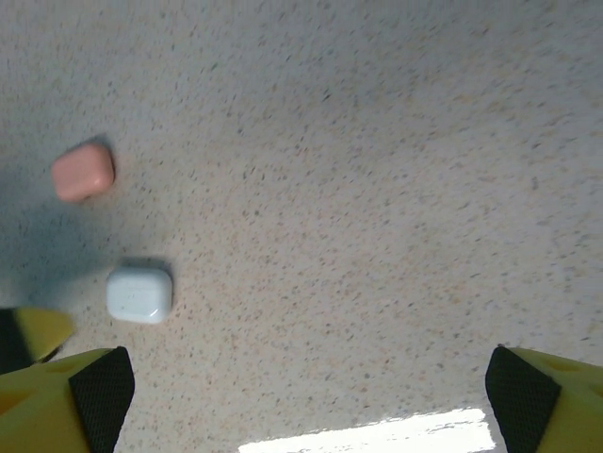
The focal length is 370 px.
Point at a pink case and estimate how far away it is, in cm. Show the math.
Position in the image: (83, 172)
Edges: (53, 182), (114, 159)
Size in the image = √((114 - 53)² + (182 - 159)²) = 65 px
Physical size ≈ 6.0 cm
Distance = focal length × physical size / size in the image = 370 × 6.0 / 65 = 34.2 cm
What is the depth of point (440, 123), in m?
0.249
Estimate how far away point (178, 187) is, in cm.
31.1
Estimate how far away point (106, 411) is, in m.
0.083
